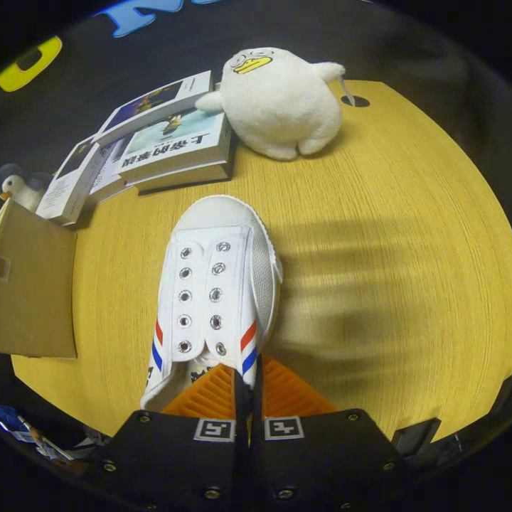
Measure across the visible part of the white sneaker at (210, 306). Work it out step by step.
Actual span ≈ 7.1 cm
Opposite edges: (158, 298), (274, 316)
Apparent span = √((274 - 158)² + (316 - 298)²) = 117 px
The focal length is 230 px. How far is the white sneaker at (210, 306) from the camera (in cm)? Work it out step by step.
Distance = focal length · actual span / apparent span = 230 · 7.1 / 117 = 14.0 cm
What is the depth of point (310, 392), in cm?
9.3
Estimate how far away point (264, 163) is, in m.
0.301
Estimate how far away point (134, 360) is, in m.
0.248
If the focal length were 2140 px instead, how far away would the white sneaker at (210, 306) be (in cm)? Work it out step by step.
Distance = focal length · actual span / apparent span = 2140 · 7.1 / 117 = 129.9 cm
